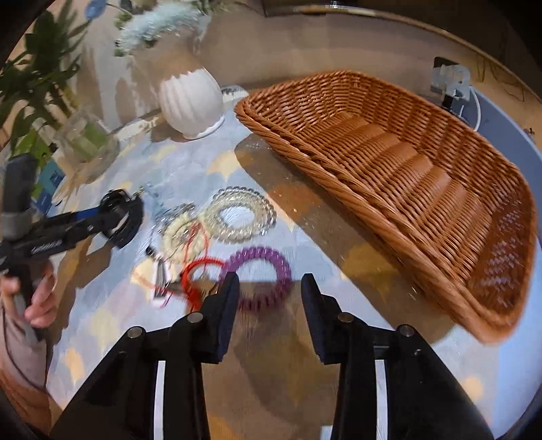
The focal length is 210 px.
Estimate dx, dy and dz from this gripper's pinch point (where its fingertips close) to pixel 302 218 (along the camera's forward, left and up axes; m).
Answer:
(0.046, -0.026, 0.042)

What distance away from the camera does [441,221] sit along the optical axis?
4.99 inches

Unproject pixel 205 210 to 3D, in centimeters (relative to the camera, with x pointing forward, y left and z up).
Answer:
(20.3, 6.6, 1.5)

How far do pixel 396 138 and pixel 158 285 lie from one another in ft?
0.981

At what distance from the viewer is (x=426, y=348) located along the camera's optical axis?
0.051 m

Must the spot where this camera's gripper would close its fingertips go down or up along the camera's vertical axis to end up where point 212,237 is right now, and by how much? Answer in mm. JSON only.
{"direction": "up", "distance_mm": 25}

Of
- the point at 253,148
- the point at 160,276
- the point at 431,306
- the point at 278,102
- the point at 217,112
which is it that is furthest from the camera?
the point at 217,112

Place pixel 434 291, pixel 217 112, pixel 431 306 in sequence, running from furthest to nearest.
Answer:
pixel 217 112 → pixel 431 306 → pixel 434 291

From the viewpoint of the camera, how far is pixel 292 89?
0.663 feet

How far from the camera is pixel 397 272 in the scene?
0.436 feet

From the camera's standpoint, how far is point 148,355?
0.198 feet

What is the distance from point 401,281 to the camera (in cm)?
12.8

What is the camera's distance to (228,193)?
0.208 meters

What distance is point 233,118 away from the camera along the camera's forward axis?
0.986ft

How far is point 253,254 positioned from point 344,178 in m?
0.093

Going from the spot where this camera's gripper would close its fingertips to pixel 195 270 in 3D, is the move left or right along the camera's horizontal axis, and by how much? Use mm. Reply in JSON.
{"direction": "left", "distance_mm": 64}

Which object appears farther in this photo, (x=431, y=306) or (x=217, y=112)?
(x=217, y=112)

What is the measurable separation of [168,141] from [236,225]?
0.248 m

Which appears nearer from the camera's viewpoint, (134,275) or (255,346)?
(255,346)

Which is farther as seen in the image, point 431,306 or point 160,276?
point 160,276

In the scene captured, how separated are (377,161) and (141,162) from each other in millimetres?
351

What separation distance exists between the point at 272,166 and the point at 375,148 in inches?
4.40

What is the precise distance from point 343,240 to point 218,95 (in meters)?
0.268

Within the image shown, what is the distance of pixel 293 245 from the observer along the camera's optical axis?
6.42 inches

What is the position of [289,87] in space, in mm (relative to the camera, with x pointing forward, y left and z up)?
(199, -22, 156)

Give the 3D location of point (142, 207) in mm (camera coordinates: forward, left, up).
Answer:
(226, 160, 21)

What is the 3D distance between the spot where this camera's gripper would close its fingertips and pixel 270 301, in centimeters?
2.2
